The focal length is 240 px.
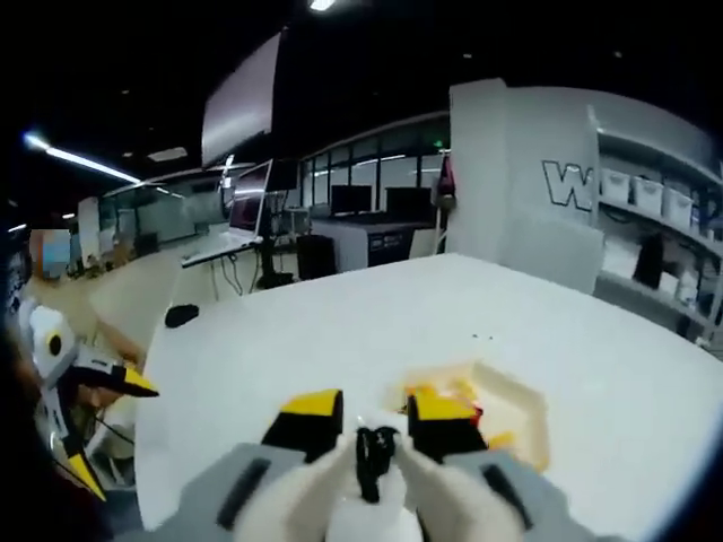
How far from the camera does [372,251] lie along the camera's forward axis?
222.1cm

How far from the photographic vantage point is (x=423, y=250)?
251.6 centimetres

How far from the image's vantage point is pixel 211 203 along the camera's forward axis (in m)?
4.37

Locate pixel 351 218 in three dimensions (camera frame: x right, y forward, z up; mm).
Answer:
(-232, 2645, 751)

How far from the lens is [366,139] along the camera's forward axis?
12.482ft

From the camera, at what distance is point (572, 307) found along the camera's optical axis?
1.722ft

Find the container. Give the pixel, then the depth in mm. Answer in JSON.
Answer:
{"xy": [511, 408], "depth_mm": 236}

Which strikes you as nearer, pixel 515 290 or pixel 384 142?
pixel 515 290

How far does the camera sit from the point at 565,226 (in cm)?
165.2

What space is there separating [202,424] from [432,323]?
1.455ft

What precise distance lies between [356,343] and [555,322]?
1.590 feet

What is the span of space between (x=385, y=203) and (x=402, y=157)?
0.84 m

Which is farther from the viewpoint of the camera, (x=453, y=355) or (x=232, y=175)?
(x=232, y=175)

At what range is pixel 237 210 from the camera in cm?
75.1

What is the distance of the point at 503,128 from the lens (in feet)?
5.74

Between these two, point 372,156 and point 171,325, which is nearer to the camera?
point 171,325

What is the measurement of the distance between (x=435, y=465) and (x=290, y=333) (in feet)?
1.34

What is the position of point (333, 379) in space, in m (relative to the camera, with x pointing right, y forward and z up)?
(-0.054, 0.315, -0.137)
